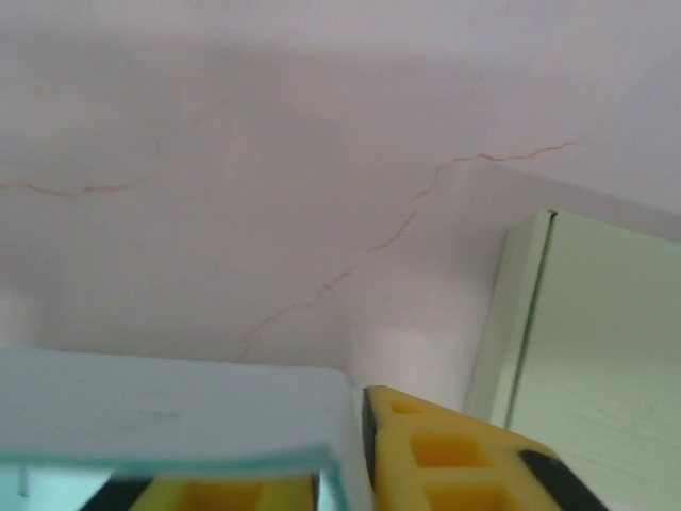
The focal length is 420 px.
Operator: Let me know whether the spot at pixel column 553, row 155 is farther from the camera than 400 millimeters. Return JSON.
Robot: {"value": false}
Operator: Depth-wise, which is further back, the spot at pixel column 651, row 241 or the spot at pixel column 237, row 241? Return JSON.
Robot: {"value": "spot at pixel column 237, row 241"}
Operator: Say whether the spot at pixel column 372, row 143 is located less than 400 millimeters from the camera that shot this. Return JSON.
Robot: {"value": true}
Operator: How long would a straight line from the spot at pixel column 651, row 241 to the spot at pixel column 195, row 347 be (millimeters)? Return JSON.
Robot: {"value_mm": 207}
Operator: Let me know whether the spot at pixel column 317, row 310 is farther from the camera than 300 millimeters. Return JSON.
Robot: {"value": false}
Operator: What's the range from the camera to the spot at pixel column 592, row 54 (millimeters)? Return JSON.
Robot: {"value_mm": 231}
